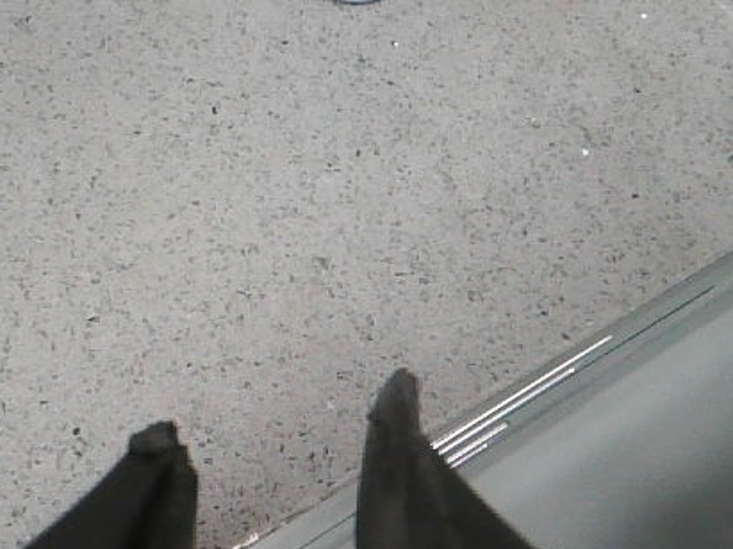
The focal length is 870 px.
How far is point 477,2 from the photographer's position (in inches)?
15.90

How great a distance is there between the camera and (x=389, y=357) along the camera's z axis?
1.068ft

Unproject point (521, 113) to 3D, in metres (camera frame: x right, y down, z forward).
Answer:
(0.066, -0.069, 0.381)

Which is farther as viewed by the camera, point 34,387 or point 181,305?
point 181,305

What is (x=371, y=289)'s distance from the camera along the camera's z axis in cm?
33.6

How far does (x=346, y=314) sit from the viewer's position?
1.085ft

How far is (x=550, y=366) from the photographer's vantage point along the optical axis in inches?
13.31

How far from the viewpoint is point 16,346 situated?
1.004 ft

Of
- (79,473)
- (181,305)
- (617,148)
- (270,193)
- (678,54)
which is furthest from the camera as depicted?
(678,54)

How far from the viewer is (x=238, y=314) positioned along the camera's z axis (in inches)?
12.76

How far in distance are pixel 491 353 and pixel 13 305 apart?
0.178 meters

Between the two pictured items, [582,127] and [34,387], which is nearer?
[34,387]

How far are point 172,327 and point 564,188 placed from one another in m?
0.170

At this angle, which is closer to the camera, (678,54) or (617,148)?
(617,148)

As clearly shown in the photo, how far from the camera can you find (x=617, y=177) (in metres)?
0.374

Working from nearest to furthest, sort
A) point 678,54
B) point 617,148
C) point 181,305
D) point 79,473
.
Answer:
point 79,473 → point 181,305 → point 617,148 → point 678,54

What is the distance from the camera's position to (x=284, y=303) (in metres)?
0.329

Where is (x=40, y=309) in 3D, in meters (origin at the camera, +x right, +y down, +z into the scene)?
(-0.120, 0.013, 0.313)

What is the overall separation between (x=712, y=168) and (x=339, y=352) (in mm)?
180

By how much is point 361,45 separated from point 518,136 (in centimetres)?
7.8

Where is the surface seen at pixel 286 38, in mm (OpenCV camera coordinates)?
(-35, -103, 381)

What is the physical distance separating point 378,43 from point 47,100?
5.64 inches

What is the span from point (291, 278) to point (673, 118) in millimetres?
183
